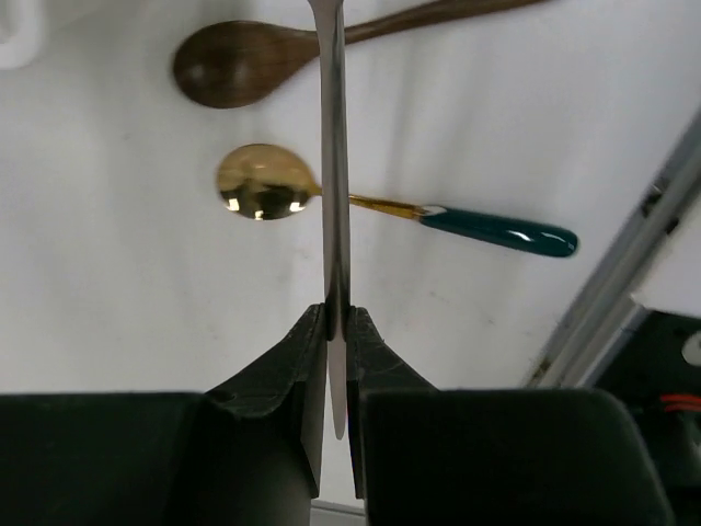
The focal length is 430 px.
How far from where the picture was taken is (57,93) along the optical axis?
20.0 centimetres

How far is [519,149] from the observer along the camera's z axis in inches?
7.81

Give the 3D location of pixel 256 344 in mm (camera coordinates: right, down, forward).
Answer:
(-65, 51, 289)

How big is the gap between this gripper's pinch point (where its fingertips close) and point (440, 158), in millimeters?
100

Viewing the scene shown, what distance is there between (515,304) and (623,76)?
0.127 metres

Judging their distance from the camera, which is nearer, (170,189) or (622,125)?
(622,125)

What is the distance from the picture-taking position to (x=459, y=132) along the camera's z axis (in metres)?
0.196

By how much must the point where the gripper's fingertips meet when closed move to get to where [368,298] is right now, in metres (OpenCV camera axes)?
(0.015, 0.001, 0.108)

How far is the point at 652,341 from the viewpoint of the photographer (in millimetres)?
259

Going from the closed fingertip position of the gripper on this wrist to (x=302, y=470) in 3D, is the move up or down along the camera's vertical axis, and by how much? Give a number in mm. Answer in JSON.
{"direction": "down", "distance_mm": 17}

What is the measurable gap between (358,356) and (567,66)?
6.22 inches

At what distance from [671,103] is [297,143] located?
16.5 cm

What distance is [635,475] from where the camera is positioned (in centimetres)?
3.0

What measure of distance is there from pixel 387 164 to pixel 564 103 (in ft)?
0.269

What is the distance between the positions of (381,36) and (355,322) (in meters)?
0.123

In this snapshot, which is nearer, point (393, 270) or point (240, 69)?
point (240, 69)

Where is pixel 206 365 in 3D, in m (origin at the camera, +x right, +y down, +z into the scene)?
(-0.105, 0.069, 0.306)

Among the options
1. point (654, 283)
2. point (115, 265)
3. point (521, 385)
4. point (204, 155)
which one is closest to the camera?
point (204, 155)

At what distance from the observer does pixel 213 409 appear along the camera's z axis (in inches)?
1.50

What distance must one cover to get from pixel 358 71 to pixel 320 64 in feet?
0.055

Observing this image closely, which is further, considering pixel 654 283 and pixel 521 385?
pixel 521 385

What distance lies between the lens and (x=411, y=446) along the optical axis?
0.102ft

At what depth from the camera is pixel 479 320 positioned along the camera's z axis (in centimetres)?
26.1

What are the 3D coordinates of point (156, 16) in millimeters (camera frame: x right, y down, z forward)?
(-83, -106, 177)

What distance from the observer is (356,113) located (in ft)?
0.638

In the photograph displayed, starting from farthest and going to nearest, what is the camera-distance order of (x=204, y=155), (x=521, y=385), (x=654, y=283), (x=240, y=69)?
(x=521, y=385) → (x=654, y=283) → (x=204, y=155) → (x=240, y=69)

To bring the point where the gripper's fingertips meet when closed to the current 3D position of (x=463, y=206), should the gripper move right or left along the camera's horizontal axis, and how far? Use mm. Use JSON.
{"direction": "right", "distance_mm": 62}
